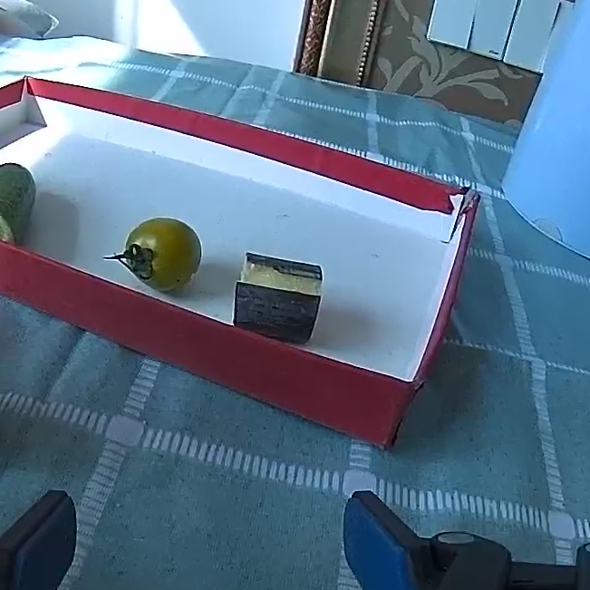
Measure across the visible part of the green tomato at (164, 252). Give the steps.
Actual size ~ 3.5 cm
Edges: (132, 229), (193, 274)
Apparent size = sqrt((193 - 132)**2 + (274 - 229)**2) = 76 px
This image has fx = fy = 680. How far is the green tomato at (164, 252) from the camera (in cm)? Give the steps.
Depth = focal length * actual size / apparent size = 680 * 3.5 / 76 = 31.3 cm
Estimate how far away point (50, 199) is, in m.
0.376
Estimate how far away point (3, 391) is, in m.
0.261
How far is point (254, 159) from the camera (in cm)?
41.5
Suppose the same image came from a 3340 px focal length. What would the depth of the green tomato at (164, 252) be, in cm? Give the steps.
Depth = focal length * actual size / apparent size = 3340 * 3.5 / 76 = 153.8 cm
